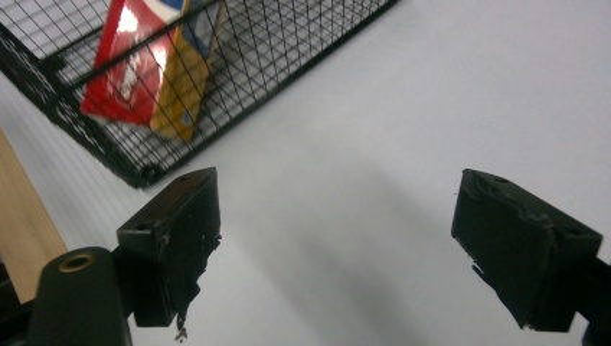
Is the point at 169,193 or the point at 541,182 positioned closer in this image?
the point at 169,193

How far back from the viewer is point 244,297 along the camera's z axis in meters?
0.195

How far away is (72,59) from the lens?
305 millimetres

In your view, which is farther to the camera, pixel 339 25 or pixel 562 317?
pixel 339 25

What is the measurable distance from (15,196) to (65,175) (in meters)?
0.039

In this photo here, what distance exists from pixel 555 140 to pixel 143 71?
0.298m

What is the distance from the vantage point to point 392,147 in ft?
0.789

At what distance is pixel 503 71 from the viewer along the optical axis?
0.270 meters

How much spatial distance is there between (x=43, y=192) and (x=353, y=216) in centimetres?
23.6

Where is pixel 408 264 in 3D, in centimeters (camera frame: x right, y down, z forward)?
(6.6, 5.9, 19.9)

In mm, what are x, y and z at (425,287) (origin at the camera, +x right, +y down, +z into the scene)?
(74, 71, 192)

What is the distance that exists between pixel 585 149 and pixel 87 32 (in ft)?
1.509

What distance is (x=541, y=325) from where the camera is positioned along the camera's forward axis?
6.5 cm

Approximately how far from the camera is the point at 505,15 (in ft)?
0.994

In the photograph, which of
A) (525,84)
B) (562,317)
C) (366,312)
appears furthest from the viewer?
(525,84)

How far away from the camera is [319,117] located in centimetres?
25.8

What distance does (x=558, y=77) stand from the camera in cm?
26.3

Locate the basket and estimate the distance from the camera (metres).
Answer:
(144, 169), 0.235 metres
